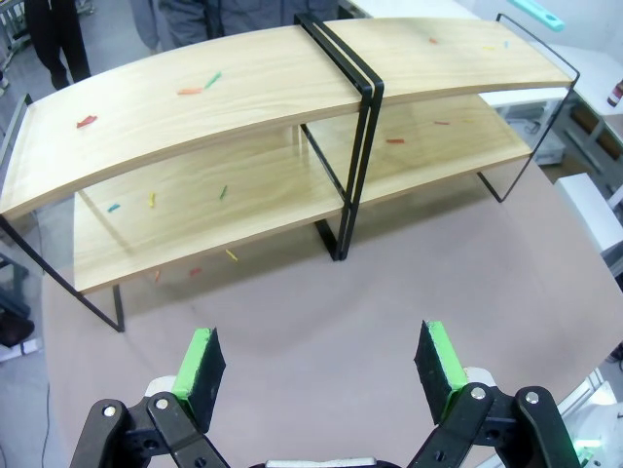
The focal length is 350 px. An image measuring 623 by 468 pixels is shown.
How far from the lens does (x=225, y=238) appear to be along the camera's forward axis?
458 millimetres

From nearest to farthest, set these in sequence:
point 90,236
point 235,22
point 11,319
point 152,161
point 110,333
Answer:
1. point 152,161
2. point 90,236
3. point 110,333
4. point 235,22
5. point 11,319

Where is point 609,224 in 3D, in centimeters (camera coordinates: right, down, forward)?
(135.0, -6.5, 119.1)

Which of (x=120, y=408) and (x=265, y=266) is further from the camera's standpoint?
(x=265, y=266)

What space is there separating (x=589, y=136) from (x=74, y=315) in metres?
3.117

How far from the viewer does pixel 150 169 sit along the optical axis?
51.6 centimetres

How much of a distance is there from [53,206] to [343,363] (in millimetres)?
1902

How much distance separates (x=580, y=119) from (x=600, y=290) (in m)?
2.396

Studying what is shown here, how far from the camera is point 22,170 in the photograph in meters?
0.283

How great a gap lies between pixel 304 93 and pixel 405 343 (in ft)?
1.369

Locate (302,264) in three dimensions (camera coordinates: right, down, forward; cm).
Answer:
(-1.6, 4.5, 61.9)

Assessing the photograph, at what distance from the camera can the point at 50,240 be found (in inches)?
59.53

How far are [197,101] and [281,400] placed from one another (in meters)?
0.426

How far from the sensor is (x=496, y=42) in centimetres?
45.5

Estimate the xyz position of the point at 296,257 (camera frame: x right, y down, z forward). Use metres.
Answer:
(-0.027, 0.033, 0.625)

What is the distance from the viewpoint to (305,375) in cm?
52.1

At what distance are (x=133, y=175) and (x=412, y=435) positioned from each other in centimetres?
59.9

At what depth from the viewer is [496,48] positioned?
0.440 m

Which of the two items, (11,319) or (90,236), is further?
(11,319)

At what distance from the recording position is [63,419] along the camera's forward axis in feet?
1.453

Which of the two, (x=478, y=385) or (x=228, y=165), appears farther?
(x=228, y=165)

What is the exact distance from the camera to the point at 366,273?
0.614 m

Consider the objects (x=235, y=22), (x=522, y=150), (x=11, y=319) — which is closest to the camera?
(x=522, y=150)
